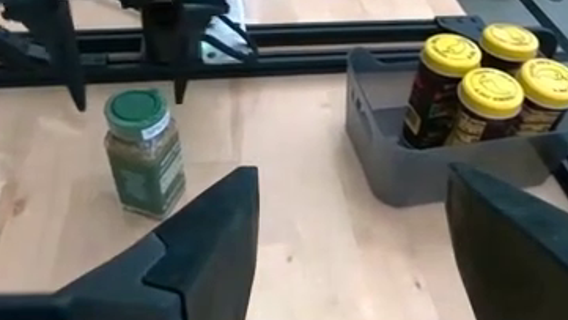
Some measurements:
> Which side border of the image, right or left, has less space between it and the green lid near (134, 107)?
left
> Which side of centre, right or left, is the only one the green lid is present in?
left
